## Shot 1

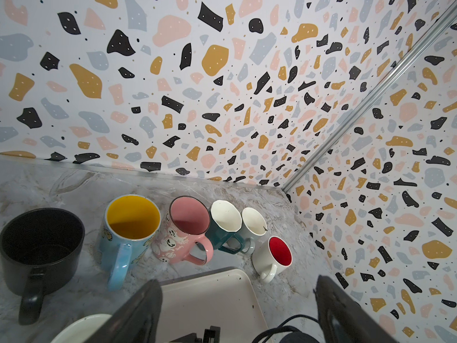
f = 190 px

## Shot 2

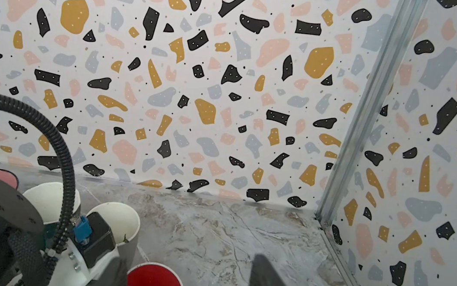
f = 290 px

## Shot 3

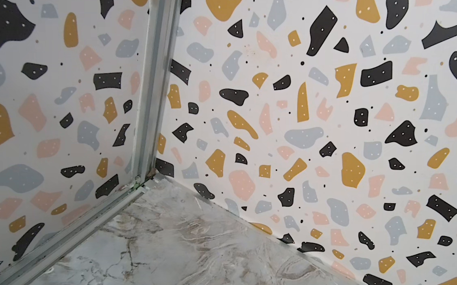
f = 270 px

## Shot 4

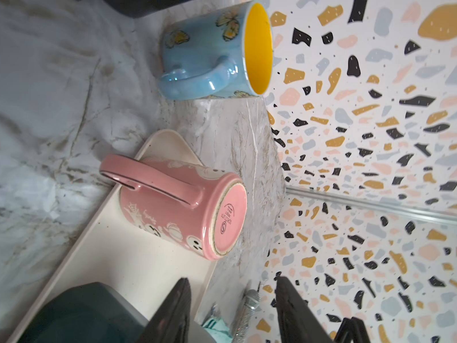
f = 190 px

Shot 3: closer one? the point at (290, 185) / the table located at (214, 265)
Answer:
the table located at (214, 265)
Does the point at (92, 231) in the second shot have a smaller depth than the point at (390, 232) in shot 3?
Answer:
yes
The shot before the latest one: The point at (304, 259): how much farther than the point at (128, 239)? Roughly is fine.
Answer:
approx. 7 cm
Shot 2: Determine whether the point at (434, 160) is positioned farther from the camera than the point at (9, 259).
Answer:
yes
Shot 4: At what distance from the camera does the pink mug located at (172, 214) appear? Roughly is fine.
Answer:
approx. 18 cm
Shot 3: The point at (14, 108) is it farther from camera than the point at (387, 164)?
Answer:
no
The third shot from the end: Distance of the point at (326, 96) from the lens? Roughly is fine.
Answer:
approx. 66 cm
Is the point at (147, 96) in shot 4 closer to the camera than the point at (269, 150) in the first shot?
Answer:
yes
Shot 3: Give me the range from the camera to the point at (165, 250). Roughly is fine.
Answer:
approx. 43 cm
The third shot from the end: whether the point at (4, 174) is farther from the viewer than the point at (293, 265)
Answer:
no
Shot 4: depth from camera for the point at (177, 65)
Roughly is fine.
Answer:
approx. 23 cm
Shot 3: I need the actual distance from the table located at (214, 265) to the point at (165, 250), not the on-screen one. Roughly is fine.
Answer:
approx. 8 cm
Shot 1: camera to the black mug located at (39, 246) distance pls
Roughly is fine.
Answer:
approx. 32 cm
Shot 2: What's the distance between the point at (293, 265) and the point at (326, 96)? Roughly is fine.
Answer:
approx. 33 cm
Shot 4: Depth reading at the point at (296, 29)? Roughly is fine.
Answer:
approx. 41 cm
